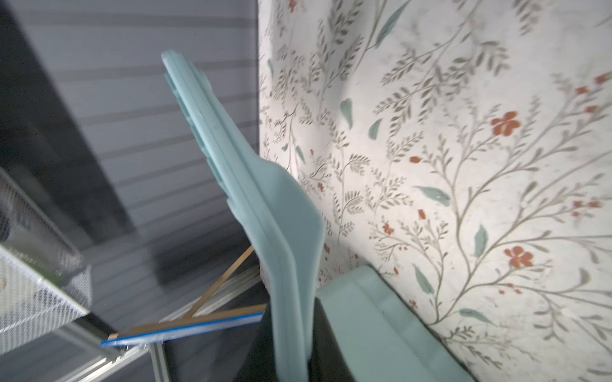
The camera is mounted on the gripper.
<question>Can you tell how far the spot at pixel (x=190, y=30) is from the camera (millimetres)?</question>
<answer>301 mm.</answer>
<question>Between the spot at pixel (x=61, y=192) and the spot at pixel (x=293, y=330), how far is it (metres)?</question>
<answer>0.446 m.</answer>
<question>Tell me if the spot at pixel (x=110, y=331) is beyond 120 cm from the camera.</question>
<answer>No.</answer>
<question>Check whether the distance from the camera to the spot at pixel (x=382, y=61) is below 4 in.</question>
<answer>No.</answer>
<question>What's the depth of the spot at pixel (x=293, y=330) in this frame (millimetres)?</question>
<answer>70 mm.</answer>
